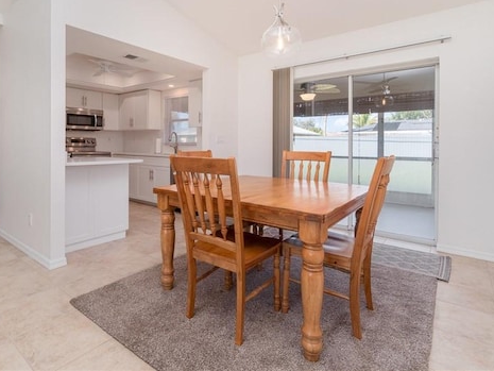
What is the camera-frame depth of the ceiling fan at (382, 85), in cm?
367.8
